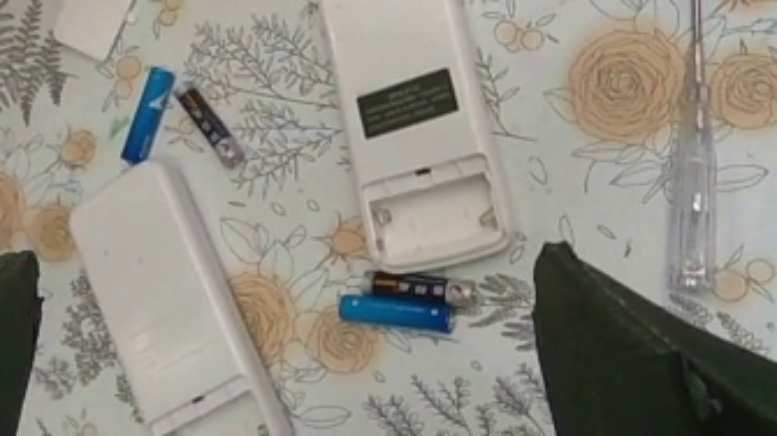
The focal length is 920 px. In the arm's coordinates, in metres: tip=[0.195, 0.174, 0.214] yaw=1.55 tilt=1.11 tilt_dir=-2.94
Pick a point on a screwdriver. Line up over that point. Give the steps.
Screwdriver: at (694, 184)
Going straight down, the gripper lands at: (521, 305)
Error right in the image ≈ 0.061 m
Error up in the image ≈ 0.040 m
Image right, in the arm's axes = (cos(yaw), sin(yaw)) = (cos(1.55), sin(1.55)) = (0.021, 1.000)
Image up, in the arm's axes = (-sin(yaw), cos(yaw)) = (-1.000, 0.021)
Move = error right · image right + error up · image up = 0.061 · (0.021, 1.000) + 0.040 · (-1.000, 0.021) = (-0.039, 0.062) m
Target = tip + move = (0.195, 0.174) + (-0.039, 0.062) = (0.156, 0.236) m
Distance to move = √((-0.039)² + 0.062²) = 0.073 m
Already lined up (within 0.02 m)? 0.073 ≥ 0.02, so no
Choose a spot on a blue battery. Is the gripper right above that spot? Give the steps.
Blue battery: at (158, 84)
Going straight down, the gripper lands at: (521, 305)
Error right in the image ≈ -0.150 m
Error up in the image ≈ 0.096 m
Image right, in the arm's axes = (cos(yaw), sin(yaw)) = (cos(1.55), sin(1.55)) = (0.021, 1.000)
Image up, in the arm's axes = (-sin(yaw), cos(yaw)) = (-1.000, 0.021)
Move = error right · image right + error up · image up = -0.150 · (0.021, 1.000) + 0.096 · (-1.000, 0.021) = (-0.099, -0.148) m
Target = tip + move = (0.195, 0.174) + (-0.099, -0.148) = (0.096, 0.026) m
Distance to move = √((-0.099)² + (-0.148)²) = 0.178 m
Lined up (within 0.02 m)? 0.178 ≥ 0.02, so no
